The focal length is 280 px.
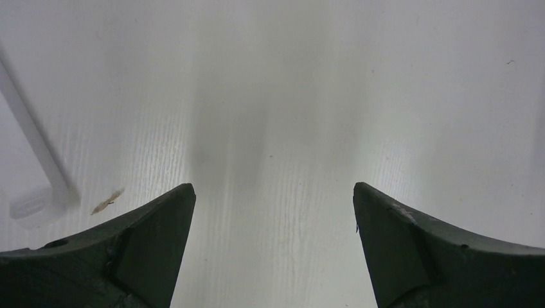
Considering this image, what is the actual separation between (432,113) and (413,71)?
4.8 centimetres

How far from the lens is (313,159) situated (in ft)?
0.854

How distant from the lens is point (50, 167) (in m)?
0.207

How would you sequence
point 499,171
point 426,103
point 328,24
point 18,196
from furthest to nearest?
point 499,171, point 426,103, point 328,24, point 18,196

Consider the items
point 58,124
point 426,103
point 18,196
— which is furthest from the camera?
point 426,103

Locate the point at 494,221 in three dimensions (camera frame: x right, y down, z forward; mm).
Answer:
(246, 75, 311)

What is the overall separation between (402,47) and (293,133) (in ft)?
0.459

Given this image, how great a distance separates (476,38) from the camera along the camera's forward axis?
29.0 centimetres

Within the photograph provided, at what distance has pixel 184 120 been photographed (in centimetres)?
23.4

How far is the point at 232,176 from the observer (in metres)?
0.246

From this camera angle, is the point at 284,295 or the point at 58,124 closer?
the point at 58,124

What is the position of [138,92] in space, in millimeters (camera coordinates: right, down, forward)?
(-113, -51, 225)

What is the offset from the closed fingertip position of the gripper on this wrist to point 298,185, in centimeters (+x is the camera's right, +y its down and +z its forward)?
(2.2, 1.0, 11.0)

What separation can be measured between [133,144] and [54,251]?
0.174 meters

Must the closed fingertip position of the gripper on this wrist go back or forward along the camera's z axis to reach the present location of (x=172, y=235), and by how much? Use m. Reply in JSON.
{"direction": "back", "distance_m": 0.029}

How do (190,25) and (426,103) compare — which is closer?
(190,25)

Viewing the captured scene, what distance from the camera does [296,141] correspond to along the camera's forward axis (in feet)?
0.839

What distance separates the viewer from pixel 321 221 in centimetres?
26.6

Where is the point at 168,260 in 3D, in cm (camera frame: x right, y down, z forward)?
(-4.5, 4.4, 11.6)

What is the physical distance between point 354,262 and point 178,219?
209 mm

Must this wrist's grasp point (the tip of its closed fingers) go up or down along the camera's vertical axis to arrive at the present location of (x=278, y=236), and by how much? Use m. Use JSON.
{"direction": "down", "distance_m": 0.057}

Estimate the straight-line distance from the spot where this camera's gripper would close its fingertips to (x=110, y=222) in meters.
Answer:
0.078

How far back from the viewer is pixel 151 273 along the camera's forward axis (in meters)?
0.099

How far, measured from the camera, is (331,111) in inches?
10.28

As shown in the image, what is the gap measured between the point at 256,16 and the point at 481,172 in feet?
0.942

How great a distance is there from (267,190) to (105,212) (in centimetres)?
13.5

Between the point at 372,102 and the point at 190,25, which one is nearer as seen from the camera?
the point at 190,25
